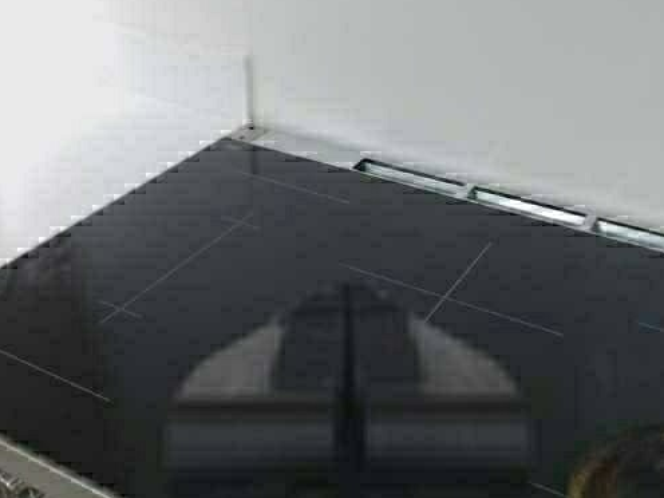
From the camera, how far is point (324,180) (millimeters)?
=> 1008mm or so.
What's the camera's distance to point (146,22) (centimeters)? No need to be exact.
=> About 111cm.
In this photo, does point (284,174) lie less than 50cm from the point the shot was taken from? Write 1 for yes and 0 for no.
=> 0
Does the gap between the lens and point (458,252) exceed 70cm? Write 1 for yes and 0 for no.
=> 1
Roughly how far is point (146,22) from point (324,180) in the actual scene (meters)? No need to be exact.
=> That's roughly 0.31m.
